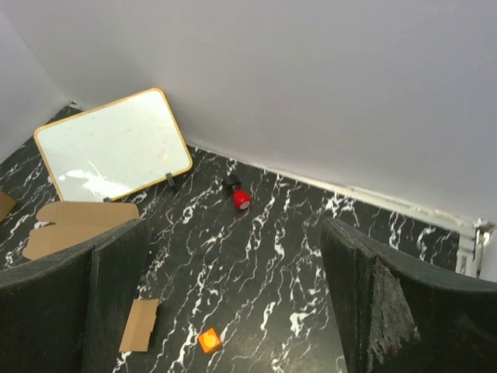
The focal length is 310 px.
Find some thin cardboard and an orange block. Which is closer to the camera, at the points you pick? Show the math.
Thin cardboard: pixel (78, 221), depth ≈ 65.0 cm
Orange block: pixel (210, 341), depth ≈ 50.3 cm
Depths: 50.3 < 65.0
Answer: orange block
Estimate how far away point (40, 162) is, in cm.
80.5
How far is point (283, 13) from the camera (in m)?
0.458
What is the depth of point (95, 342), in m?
0.097
